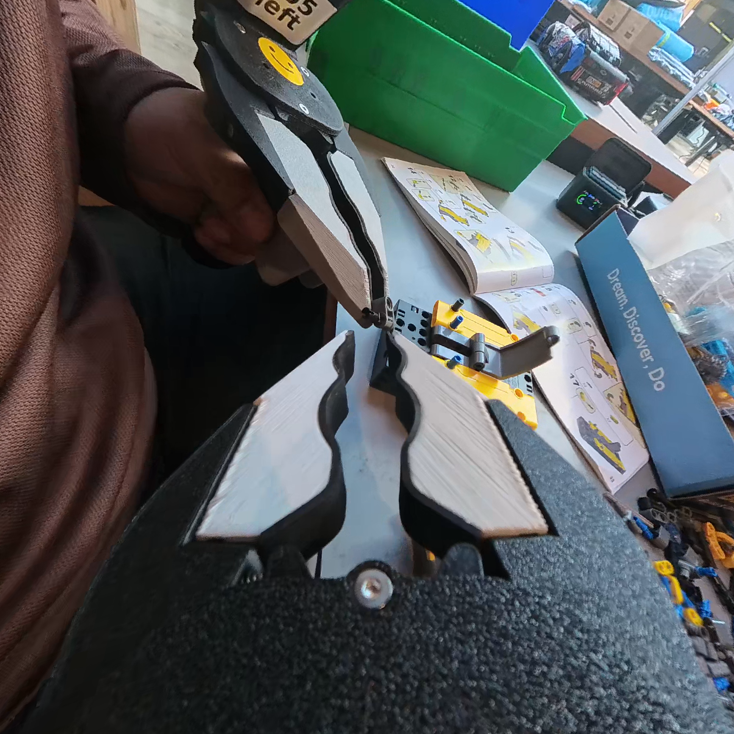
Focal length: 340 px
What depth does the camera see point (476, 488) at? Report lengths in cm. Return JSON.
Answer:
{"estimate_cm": 7.1}
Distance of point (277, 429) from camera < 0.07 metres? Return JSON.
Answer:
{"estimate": false}
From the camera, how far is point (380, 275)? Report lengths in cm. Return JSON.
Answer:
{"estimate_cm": 16.6}
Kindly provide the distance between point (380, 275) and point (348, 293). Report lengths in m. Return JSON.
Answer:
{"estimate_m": 0.021}
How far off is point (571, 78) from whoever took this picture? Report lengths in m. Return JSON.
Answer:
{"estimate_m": 0.638}
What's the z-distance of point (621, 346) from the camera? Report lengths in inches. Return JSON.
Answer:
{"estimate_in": 12.8}
